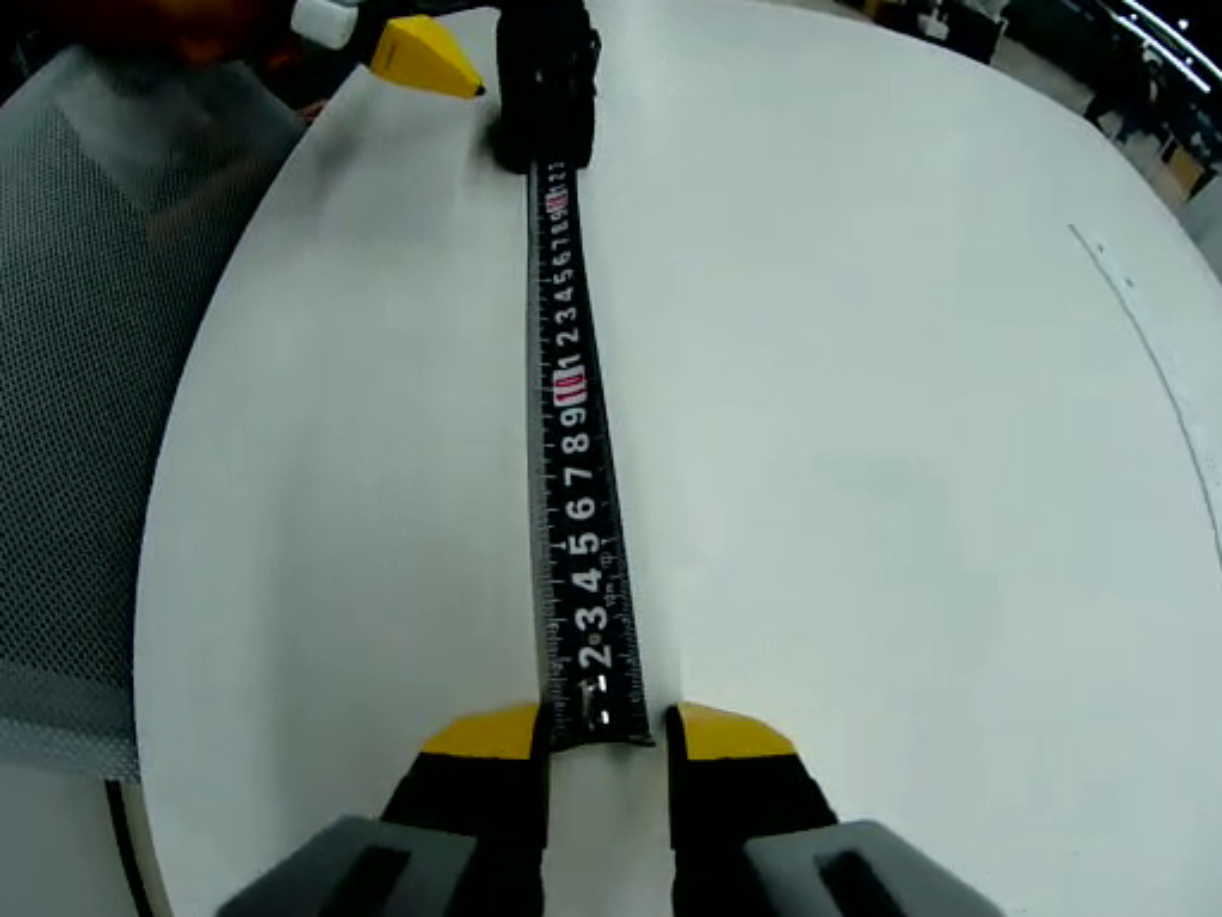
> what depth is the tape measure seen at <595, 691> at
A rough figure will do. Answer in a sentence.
From the lens, the tape measure seen at <595, 691> is about 12 cm away.
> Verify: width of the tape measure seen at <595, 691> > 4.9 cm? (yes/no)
no
